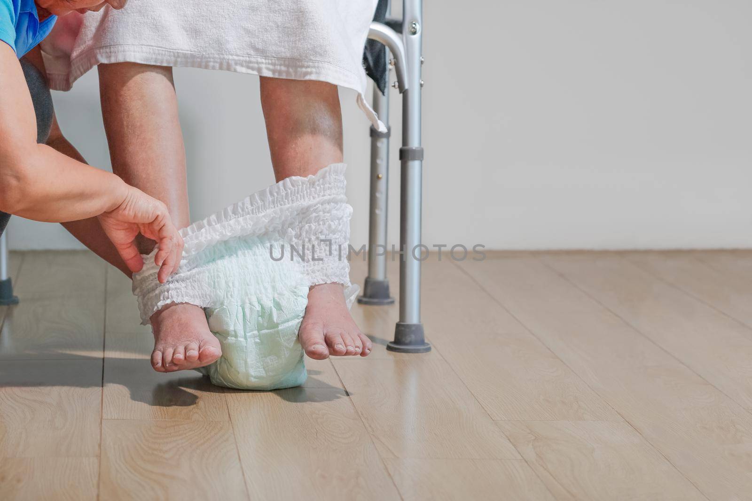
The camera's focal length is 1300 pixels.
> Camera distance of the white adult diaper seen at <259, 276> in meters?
1.93 meters
